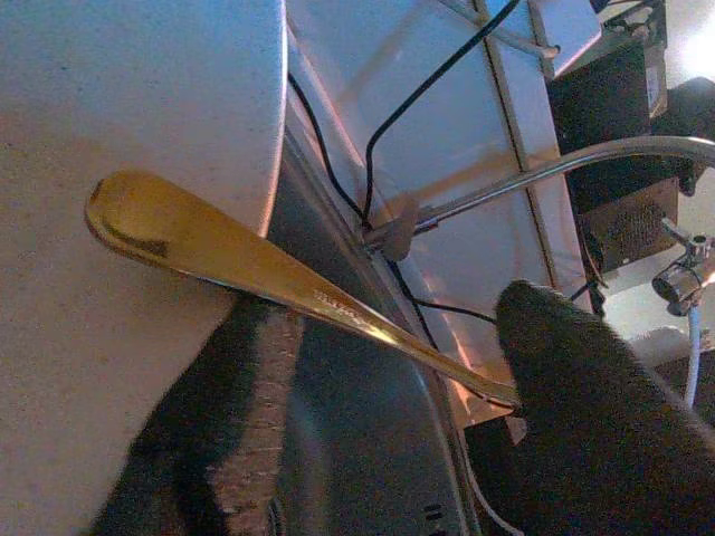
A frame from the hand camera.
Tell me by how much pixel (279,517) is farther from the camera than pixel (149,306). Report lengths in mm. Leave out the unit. 406
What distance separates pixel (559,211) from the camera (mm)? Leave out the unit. 533
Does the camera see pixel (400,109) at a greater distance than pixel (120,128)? yes
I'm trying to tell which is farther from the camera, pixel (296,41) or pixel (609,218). pixel (609,218)
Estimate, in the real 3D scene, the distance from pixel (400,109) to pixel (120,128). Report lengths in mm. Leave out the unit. 322
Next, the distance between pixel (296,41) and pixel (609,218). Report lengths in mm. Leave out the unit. 437
